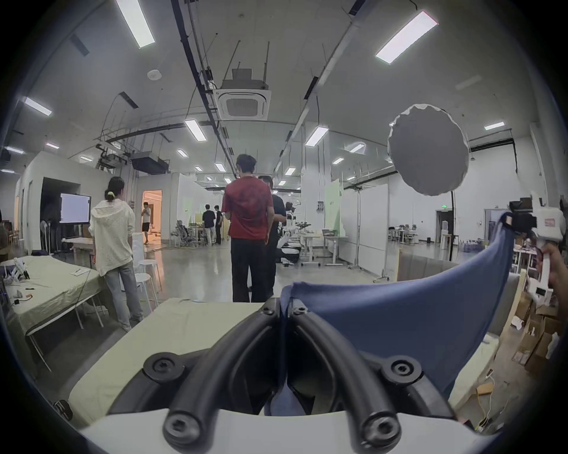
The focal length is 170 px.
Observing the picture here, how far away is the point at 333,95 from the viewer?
13.932 feet

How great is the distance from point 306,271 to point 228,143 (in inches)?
296.71

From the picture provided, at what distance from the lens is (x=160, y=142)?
5.931 meters

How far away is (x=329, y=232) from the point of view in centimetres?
403.5

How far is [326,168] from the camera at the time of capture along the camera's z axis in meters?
6.477

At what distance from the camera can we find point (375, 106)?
437.6cm

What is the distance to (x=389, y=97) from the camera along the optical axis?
12.135 ft

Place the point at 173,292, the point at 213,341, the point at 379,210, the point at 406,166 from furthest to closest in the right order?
the point at 379,210
the point at 173,292
the point at 406,166
the point at 213,341

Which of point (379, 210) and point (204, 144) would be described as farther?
point (204, 144)

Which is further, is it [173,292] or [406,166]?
[173,292]

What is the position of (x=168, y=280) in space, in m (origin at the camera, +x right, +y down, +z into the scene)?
(-2.159, 0.989, 2.556)

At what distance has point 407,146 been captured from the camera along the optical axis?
45.48 inches

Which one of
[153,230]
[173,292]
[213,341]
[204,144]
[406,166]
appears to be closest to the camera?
[213,341]

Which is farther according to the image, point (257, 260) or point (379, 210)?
point (379, 210)

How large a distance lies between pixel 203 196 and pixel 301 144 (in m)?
5.266

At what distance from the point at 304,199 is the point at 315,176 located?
3.458 ft

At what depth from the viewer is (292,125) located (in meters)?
6.432

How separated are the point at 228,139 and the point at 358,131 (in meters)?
6.229

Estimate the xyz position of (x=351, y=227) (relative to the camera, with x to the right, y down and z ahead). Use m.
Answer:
(1.675, -0.015, 3.950)

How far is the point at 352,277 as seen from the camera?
3.077 meters

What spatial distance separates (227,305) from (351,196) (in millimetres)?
3779

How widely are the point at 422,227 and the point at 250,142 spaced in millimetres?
11448

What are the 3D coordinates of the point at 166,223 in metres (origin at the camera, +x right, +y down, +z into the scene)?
(-4.924, -0.174, 5.984)
